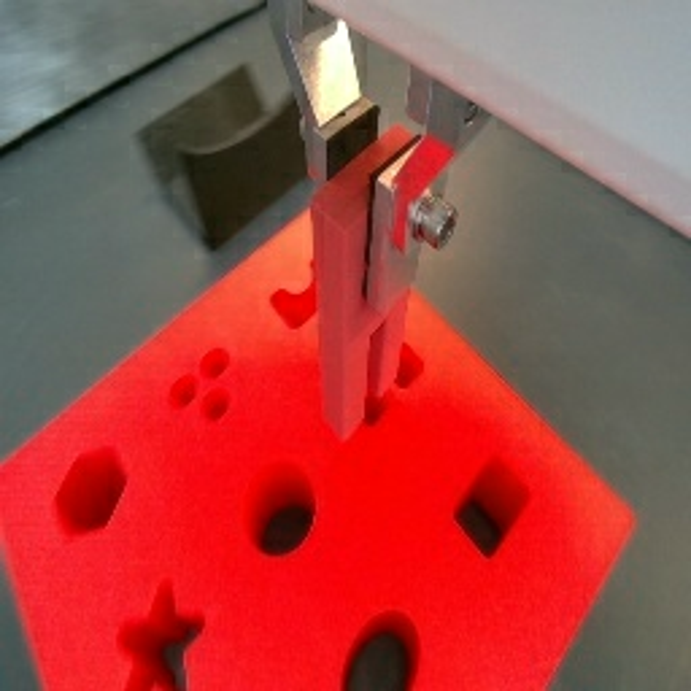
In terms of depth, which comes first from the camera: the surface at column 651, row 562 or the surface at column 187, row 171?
surface at column 651, row 562
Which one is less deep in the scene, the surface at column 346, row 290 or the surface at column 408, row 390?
surface at column 346, row 290
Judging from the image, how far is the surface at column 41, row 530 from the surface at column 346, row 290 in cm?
18.0
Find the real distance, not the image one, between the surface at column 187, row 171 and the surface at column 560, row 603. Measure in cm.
29.4
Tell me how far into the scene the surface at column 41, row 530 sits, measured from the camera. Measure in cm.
20.1
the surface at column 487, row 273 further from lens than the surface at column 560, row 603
Yes
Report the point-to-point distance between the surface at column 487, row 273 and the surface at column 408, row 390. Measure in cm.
13.9
